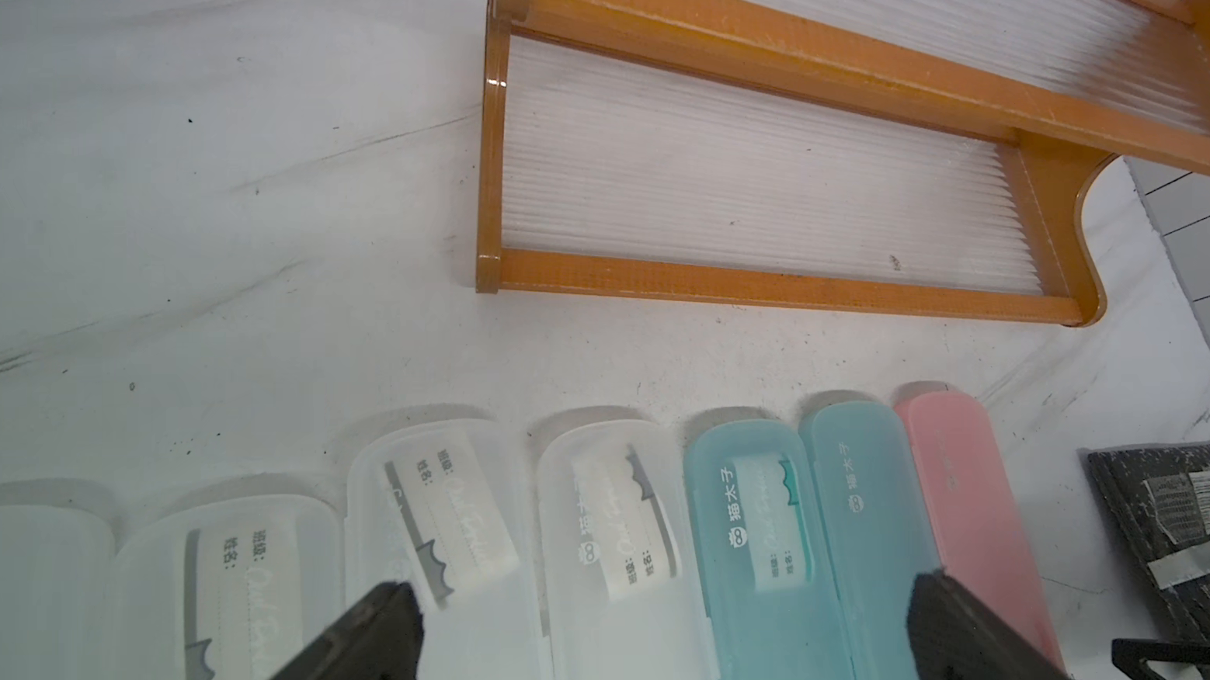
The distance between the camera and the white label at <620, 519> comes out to 27.1 cm.
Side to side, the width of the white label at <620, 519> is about 4.4 cm.
